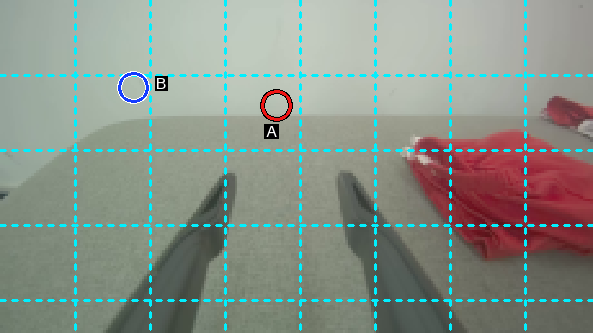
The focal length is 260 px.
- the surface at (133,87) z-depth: 57.9 centimeters
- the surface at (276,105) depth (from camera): 62.7 centimeters
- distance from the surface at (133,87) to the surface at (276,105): 34.8 centimeters
